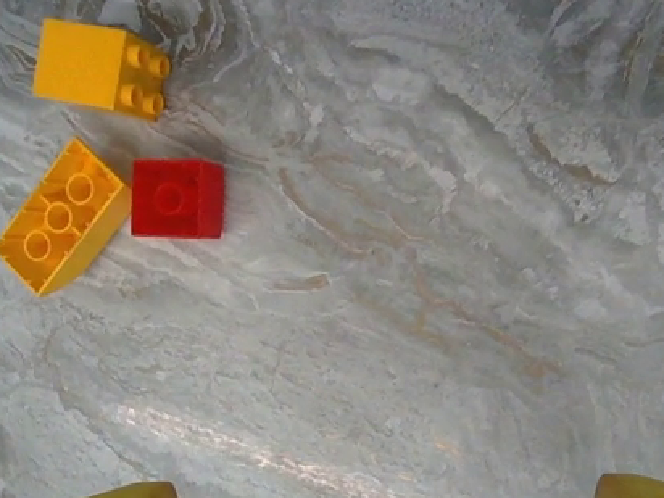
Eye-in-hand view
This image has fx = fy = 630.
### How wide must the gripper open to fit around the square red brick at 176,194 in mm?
About 36 millimeters.

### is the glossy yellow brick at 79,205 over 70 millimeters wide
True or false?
False.

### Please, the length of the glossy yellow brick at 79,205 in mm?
About 61 millimeters.

